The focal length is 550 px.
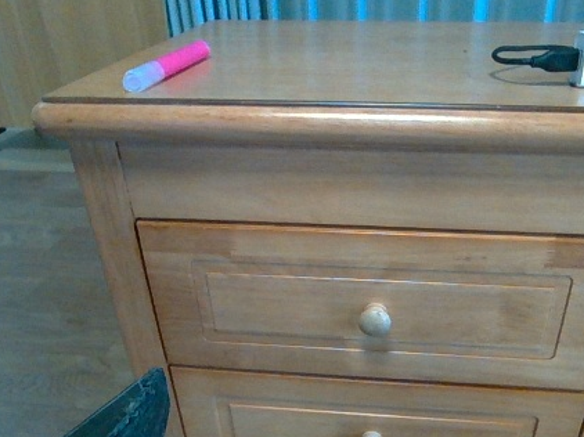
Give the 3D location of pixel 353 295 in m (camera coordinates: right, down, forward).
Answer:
(0.049, 0.060, 0.427)

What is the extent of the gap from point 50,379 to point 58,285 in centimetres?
28.4

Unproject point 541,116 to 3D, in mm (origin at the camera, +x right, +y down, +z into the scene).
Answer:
(154, -63, 332)

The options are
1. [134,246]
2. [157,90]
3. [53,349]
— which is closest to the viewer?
[157,90]

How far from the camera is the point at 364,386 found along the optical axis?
47.2cm

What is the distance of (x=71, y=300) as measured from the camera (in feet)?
3.52

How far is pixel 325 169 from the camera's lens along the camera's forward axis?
1.250ft

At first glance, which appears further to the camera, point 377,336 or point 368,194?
point 377,336

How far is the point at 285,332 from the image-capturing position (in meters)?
0.46

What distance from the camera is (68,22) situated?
5.050 ft

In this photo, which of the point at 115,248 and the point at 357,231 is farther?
the point at 115,248

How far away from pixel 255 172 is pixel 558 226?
0.706 ft

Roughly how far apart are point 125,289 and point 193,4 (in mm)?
1078

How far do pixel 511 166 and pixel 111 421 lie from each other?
0.33 metres

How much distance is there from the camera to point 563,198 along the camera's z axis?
14.17 inches

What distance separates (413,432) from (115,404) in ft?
1.51

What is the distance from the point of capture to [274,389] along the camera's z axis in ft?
1.62

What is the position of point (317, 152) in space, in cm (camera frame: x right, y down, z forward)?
(1.8, -4.4, 37.5)

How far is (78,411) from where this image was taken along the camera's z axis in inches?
31.84

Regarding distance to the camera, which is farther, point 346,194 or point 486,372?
point 486,372

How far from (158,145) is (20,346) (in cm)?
72.3

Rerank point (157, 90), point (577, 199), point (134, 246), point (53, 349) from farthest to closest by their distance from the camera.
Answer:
point (53, 349), point (134, 246), point (157, 90), point (577, 199)

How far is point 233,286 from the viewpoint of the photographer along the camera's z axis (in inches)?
17.46
